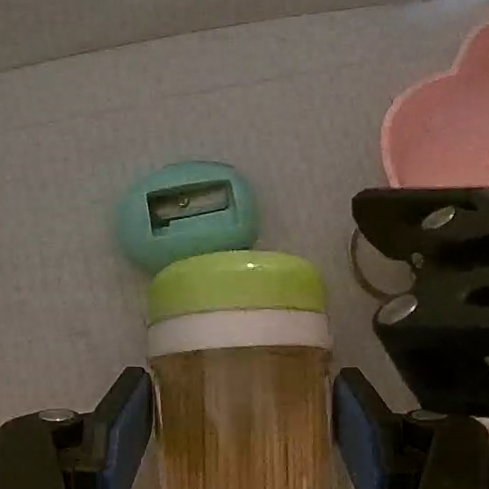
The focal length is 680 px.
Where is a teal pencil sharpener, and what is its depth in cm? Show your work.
Location: (186, 209)
Edge pixels: (117, 231), (253, 195)
Apparent size = sqrt((253 - 117)**2 + (231 - 195)**2) = 141 px
Real size ~ 3.9 cm
Depth = focal length * real size / apparent size = 680 * 3.9 / 141 = 18.8 cm
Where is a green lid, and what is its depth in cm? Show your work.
Location: (211, 282)
Edge pixels: (149, 290), (319, 278)
Apparent size = sqrt((319 - 149)**2 + (290 - 278)**2) = 170 px
Real size ~ 3.9 cm
Depth = focal length * real size / apparent size = 680 * 3.9 / 170 = 15.6 cm
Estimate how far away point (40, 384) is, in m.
0.181
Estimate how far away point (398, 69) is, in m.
0.226
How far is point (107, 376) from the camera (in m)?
0.184
